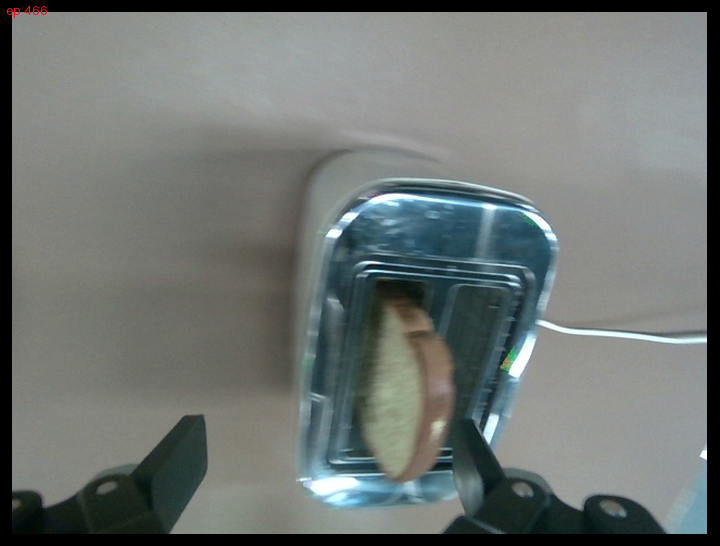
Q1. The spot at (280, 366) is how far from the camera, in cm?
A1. 47.0 cm.

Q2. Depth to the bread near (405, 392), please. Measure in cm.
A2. 24.0 cm.

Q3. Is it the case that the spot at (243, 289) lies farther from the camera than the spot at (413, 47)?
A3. Yes.

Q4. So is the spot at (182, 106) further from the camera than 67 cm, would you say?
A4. No.

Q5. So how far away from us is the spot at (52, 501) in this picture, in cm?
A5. 48.5 cm.

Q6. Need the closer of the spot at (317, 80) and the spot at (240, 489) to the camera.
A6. The spot at (317, 80).

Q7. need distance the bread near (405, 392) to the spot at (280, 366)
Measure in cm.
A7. 26.1 cm.

